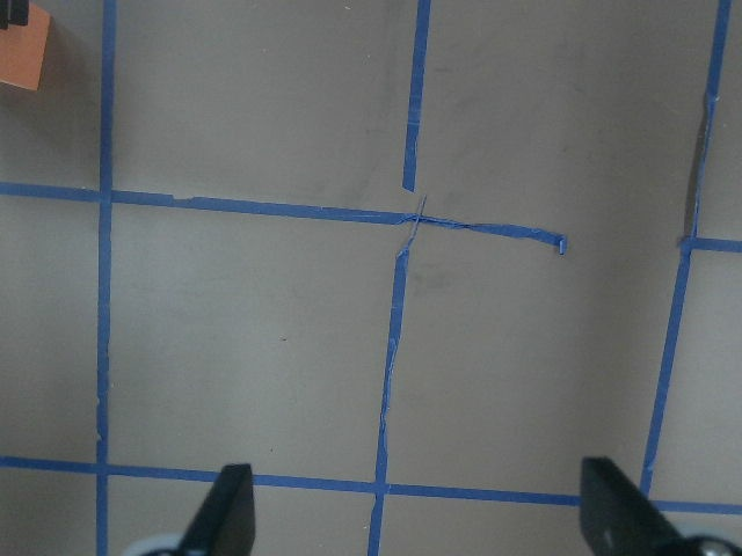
Per the end effector's camera, does it need to go up or down to point at the orange block?
1: up 2: down
1: up
How much do the fingers need to go left or right to get in line with the orange block?
1: 269 mm to the right 2: 269 mm to the left
2: 269 mm to the left
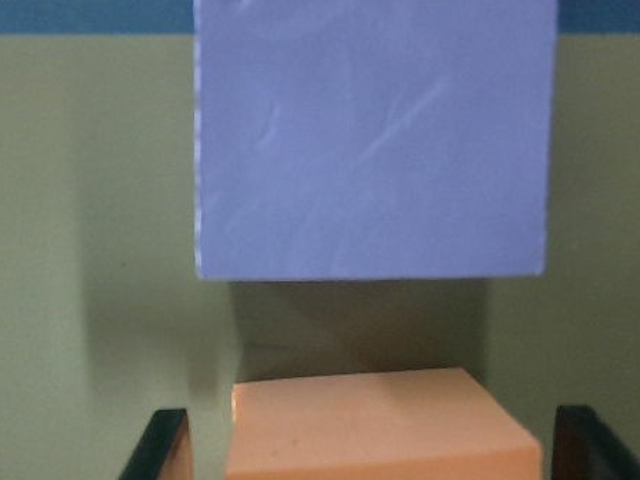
Per the end effector's camera, does it need to go up or down to point at the purple block?
1: up 2: down
1: up
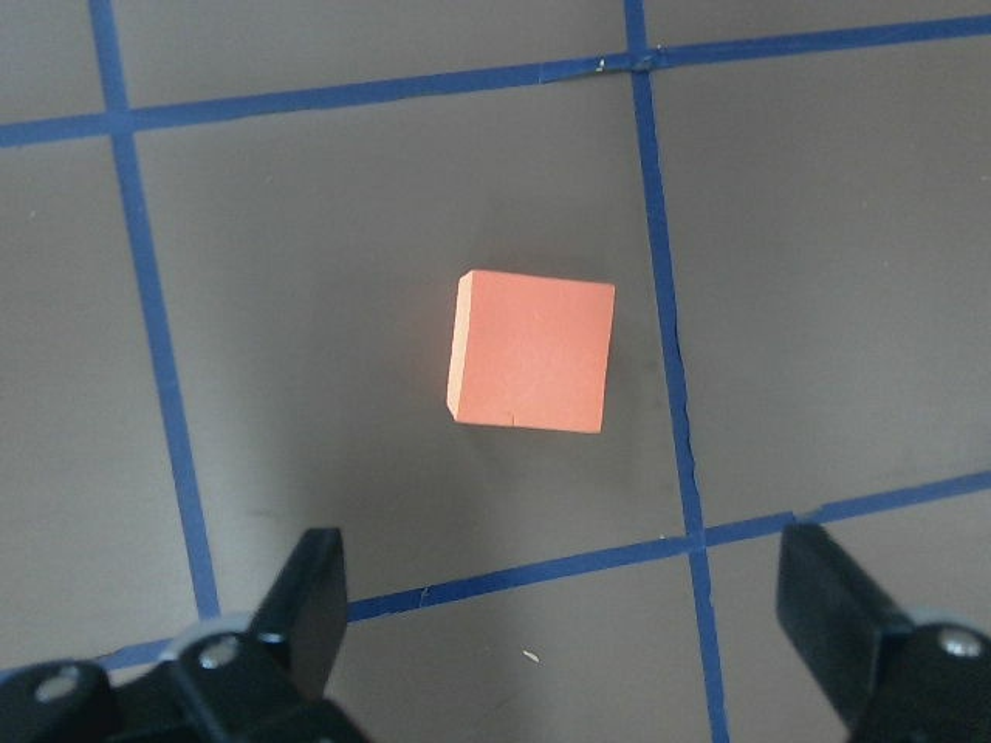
Per the end effector's camera, does it need to go up or down to point at the orange block?
1: up 2: down
1: up
